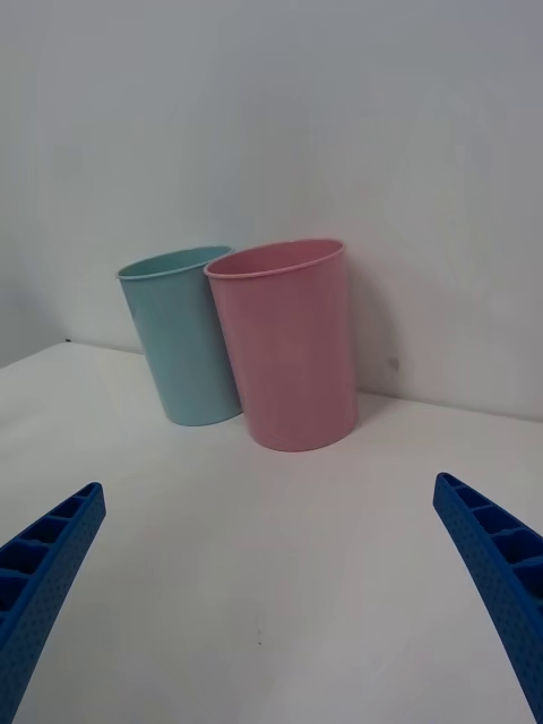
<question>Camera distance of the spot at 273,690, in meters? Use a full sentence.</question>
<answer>The camera is separated from the spot at 273,690 by 0.296 meters.</answer>
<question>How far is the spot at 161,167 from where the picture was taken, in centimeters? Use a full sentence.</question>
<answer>The camera sees the spot at 161,167 at a depth of 69.1 centimeters.</answer>
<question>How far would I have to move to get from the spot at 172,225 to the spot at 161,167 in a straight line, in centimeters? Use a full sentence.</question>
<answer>distance from the spot at 172,225 to the spot at 161,167 is roughly 8.9 centimeters</answer>
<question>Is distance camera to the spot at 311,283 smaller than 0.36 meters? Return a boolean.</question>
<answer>False</answer>
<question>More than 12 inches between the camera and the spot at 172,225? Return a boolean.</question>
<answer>True</answer>
